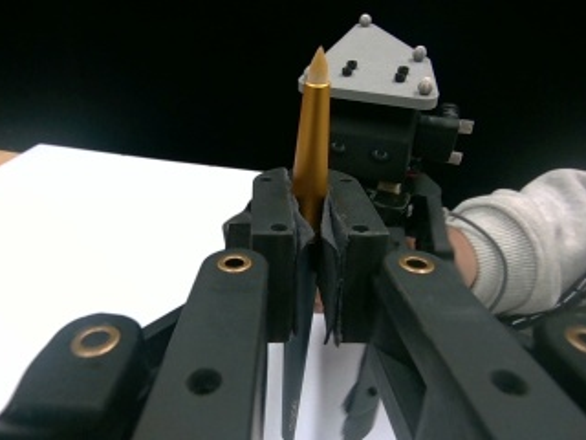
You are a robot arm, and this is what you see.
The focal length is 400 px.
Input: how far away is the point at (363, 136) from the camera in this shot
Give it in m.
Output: 0.182 metres.
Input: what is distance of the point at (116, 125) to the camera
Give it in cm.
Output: 104.0 centimetres.
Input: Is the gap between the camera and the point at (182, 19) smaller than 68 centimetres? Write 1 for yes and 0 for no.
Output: 0
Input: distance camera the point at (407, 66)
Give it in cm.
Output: 18.1 centimetres.
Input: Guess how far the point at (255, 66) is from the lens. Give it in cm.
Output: 86.8 centimetres.
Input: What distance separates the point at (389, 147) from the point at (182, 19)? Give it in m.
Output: 0.850 metres.
